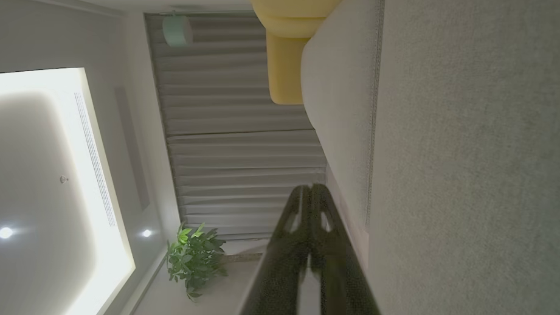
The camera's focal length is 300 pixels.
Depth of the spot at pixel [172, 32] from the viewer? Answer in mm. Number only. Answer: 3205
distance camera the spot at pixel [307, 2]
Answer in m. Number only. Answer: 1.025
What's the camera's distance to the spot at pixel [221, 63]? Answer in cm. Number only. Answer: 367.5
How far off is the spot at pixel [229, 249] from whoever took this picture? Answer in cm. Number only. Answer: 394.3
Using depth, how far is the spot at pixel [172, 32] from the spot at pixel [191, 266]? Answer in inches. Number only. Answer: 98.7
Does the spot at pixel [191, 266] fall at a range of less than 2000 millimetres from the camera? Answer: No
